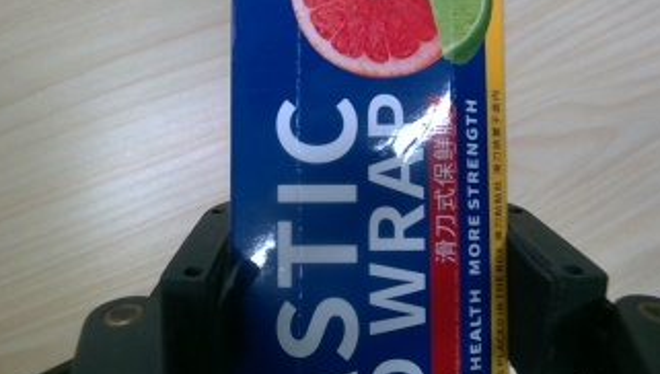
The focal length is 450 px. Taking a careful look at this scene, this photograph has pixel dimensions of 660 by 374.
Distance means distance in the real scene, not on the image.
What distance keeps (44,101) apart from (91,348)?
7.46 inches

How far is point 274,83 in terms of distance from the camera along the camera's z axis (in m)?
0.084

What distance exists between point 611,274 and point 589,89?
109 mm

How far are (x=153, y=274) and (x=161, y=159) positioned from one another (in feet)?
0.186

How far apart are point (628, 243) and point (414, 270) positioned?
24.5 cm

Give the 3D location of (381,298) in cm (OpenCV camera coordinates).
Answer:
(0.9, 2.1, 8.1)

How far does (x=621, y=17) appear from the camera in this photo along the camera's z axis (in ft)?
0.862

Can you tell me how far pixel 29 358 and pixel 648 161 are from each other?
0.351 m

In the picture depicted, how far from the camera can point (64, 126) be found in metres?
0.208

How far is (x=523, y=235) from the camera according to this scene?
8.5cm

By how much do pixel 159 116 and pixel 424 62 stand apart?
0.166 meters

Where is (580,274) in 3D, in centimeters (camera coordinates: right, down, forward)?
(4.1, 1.4, 7.3)

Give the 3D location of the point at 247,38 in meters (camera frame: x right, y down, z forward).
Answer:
(-0.016, -0.028, 0.085)

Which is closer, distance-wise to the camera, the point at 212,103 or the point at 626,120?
the point at 212,103

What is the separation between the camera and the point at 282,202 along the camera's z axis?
0.082 meters

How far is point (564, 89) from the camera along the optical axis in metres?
0.256

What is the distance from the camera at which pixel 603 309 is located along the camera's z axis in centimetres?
7.3

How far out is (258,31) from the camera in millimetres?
85

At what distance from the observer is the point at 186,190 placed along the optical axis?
219mm

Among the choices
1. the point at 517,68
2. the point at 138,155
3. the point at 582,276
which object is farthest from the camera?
the point at 517,68

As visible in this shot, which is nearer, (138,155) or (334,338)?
(334,338)

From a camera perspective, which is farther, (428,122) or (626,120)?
(626,120)

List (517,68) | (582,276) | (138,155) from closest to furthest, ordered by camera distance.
(582,276) < (138,155) < (517,68)
